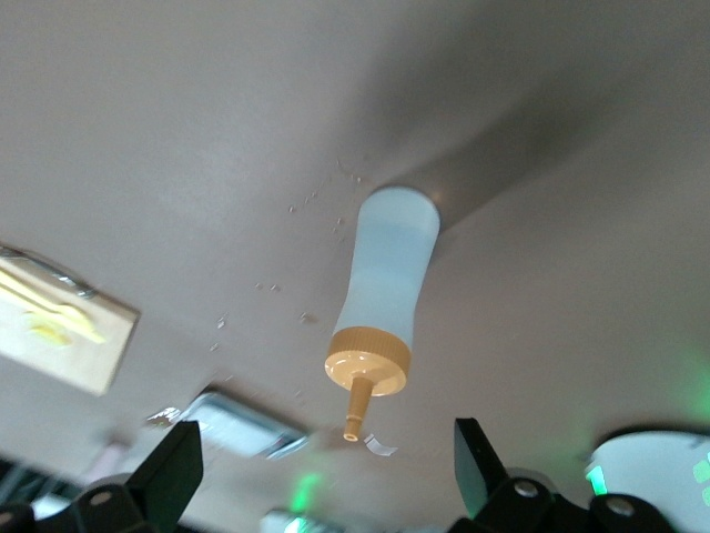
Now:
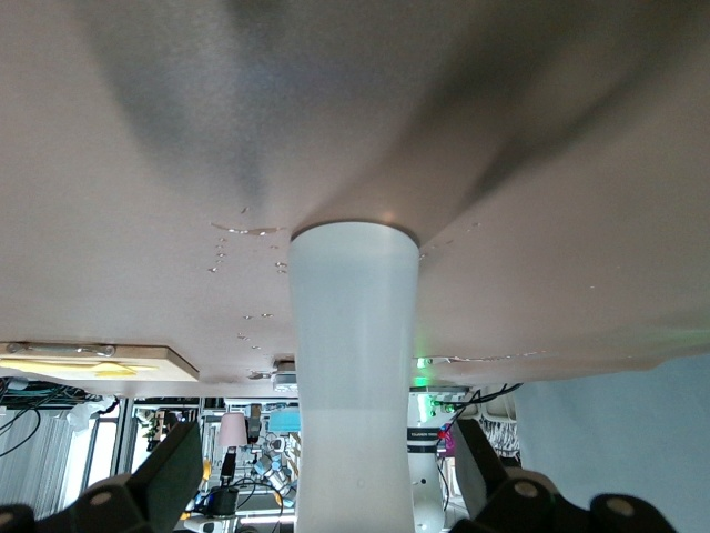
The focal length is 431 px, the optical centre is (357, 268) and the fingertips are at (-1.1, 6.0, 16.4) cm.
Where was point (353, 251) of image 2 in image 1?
[407, 217]
